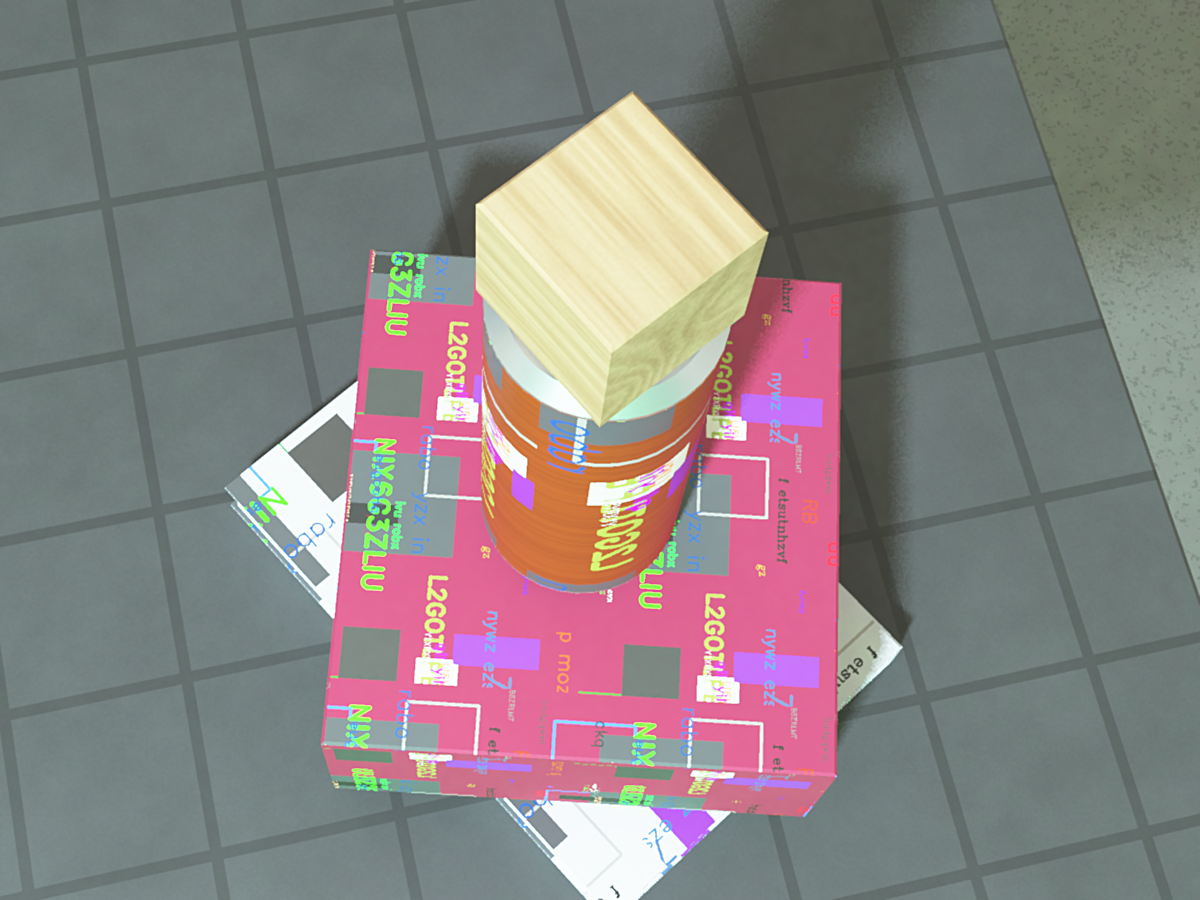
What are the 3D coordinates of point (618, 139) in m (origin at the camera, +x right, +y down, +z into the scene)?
(0.004, -0.061, 0.401)

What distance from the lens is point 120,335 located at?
2.126 ft

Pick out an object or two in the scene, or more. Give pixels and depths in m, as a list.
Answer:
- cube (616,257): 0.392 m

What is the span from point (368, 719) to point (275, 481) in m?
0.109

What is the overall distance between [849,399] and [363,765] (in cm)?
20.2

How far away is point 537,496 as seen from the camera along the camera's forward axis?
1.584 ft

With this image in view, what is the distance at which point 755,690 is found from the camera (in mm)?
543

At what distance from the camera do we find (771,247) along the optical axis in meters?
0.672

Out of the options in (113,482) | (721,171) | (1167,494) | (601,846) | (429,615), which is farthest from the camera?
(1167,494)

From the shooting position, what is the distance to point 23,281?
65.3 cm

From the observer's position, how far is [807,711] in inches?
21.32

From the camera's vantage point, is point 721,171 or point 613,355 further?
point 721,171

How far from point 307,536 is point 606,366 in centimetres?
23.9

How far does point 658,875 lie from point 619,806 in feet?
0.073

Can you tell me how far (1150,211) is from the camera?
175.1 centimetres

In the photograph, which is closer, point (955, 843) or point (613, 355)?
point (613, 355)

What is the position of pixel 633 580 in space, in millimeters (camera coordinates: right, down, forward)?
(9, 35, 551)

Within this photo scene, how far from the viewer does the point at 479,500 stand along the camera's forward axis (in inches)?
21.93
